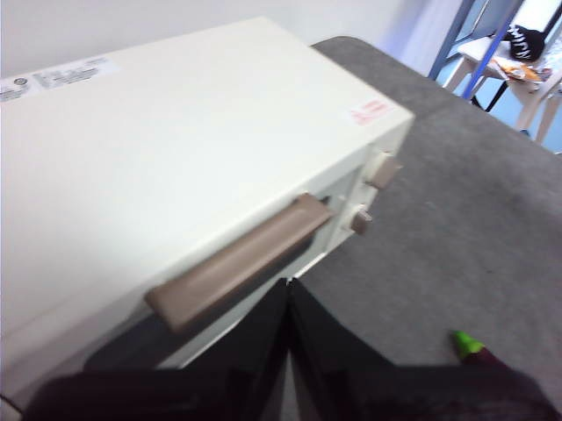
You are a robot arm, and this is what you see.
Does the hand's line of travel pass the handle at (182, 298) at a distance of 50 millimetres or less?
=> No.
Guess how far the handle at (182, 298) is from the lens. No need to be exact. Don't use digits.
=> Two hundred nineteen millimetres.
